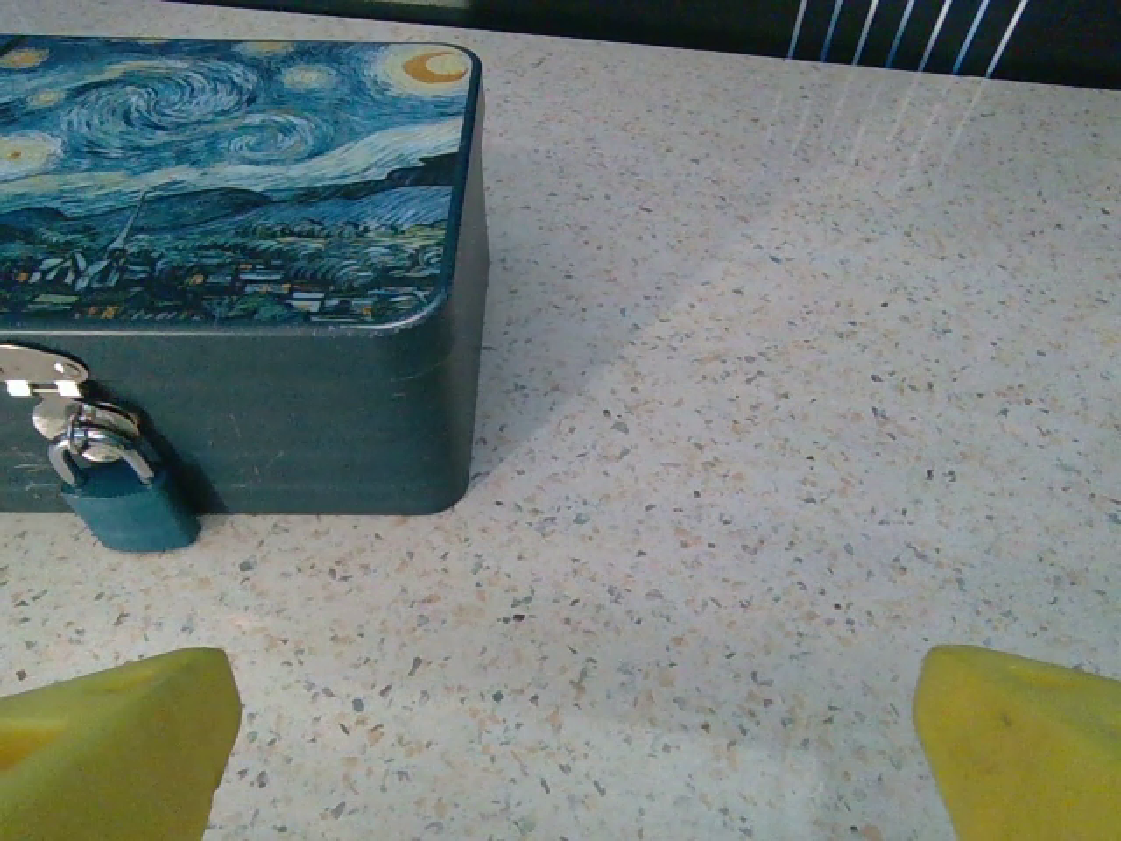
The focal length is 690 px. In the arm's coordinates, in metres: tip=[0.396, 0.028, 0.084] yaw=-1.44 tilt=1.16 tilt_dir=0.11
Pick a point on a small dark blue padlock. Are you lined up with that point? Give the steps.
Small dark blue padlock: pixel (125, 501)
Spot straight below the gripper: (558, 803)
Offset right in the image: about -0.106 m
Offset up in the image: about 0.059 m
Image right, in the arm's axes = (cos(yaw), sin(yaw)) = (cos(-1.44), sin(-1.44)) = (0.130, -0.991)
Image up, in the arm's axes = (-sin(yaw), cos(yaw)) = (0.991, 0.130)
Move = offset right * image right + offset up * image up = -0.106 * (0.130, -0.991) + 0.059 * (0.991, 0.130) = (0.045, 0.113) m
Goal = tip + move = (0.396, 0.028) + (0.045, 0.113) = (0.441, 0.141) m
Length of the move = sqrt(0.045^2 + 0.113^2) = 0.122 m
Lined up (within 0.02 m)? 0.122 >= 0.02, so no
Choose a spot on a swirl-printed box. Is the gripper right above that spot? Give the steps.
Swirl-printed box: pixel (237, 193)
Spot straight below the gripper: (558, 803)
Offset right in the image: about -0.078 m
Offset up in the image: about 0.113 m
Image right, in the arm's axes = (cos(yaw), sin(yaw)) = (cos(-1.44), sin(-1.44)) = (0.130, -0.991)
Image up, in the arm's axes = (-sin(yaw), cos(yaw)) = (0.991, 0.130)
Move = offset right * image right + offset up * image up = -0.078 * (0.130, -0.991) + 0.113 * (0.991, 0.130) = (0.102, 0.092) m
Goal = tip + move = (0.396, 0.028) + (0.102, 0.092) = (0.498, 0.120) m
Length of the move = sqrt(0.102^2 + 0.092^2) = 0.137 m
Lined up (within 0.02 m)? 0.137 >= 0.02, so no
